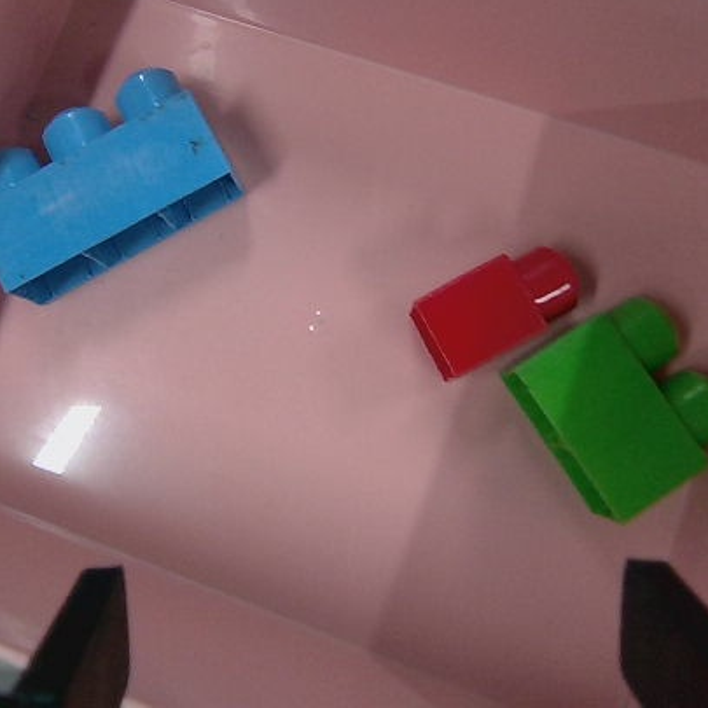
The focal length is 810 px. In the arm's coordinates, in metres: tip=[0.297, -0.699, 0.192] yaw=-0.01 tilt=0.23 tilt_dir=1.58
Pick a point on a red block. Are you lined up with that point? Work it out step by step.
Red block: pixel (493, 306)
Where the gripper would land: (344, 478)
Offset right in the image ≈ 0.060 m
Offset up in the image ≈ 0.069 m
Image right, in the arm's axes = (cos(yaw), sin(yaw)) = (cos(-0.01), sin(-0.01)) = (1.000, -0.010)
Image up, in the arm's axes = (-sin(yaw), cos(yaw)) = (0.010, 1.000)
Move = offset right × image right + offset up × image up = 0.060 × (1.000, -0.010) + 0.069 × (0.010, 1.000) = (0.061, 0.068) m
New position = tip + move = (0.297, -0.699) + (0.061, 0.068) = (0.358, -0.631) m
Distance to move = √(0.061² + 0.068²) = 0.091 m
Lined up (within 0.02 m)? 0.091 ≥ 0.02, so no
